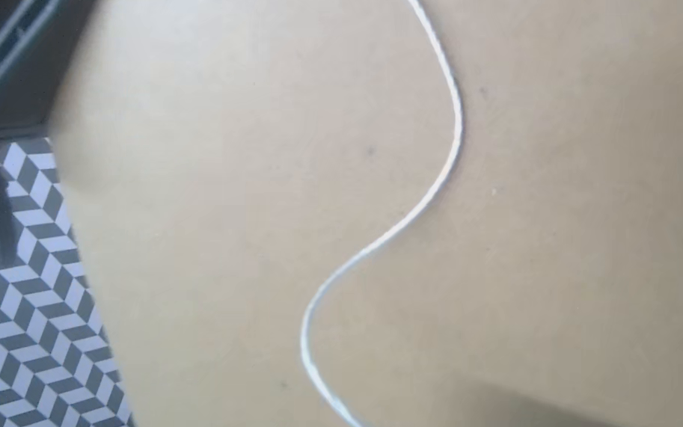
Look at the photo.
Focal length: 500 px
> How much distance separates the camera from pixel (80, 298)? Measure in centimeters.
61.6
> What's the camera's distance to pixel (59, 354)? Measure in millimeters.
618
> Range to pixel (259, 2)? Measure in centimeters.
11.6
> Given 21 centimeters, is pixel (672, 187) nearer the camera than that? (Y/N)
Y
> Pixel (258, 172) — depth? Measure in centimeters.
13.3
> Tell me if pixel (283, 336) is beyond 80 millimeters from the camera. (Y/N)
Y
